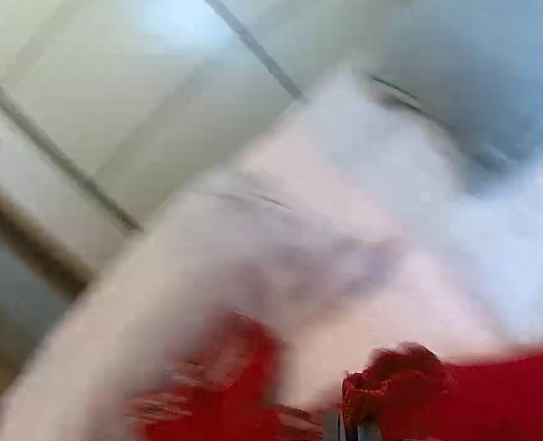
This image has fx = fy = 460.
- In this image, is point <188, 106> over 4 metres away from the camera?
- No
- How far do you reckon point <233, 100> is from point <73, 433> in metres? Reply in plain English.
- Best guess: 1.43 metres.
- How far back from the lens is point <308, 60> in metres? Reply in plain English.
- Looks like 1.69 metres.
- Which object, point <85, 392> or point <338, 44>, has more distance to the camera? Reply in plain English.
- Point <338, 44> is farther.
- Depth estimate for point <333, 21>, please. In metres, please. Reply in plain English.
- 1.64 metres, roughly.
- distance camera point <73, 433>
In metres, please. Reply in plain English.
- 0.45 metres.
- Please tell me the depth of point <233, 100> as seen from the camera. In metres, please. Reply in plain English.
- Approximately 1.71 metres.
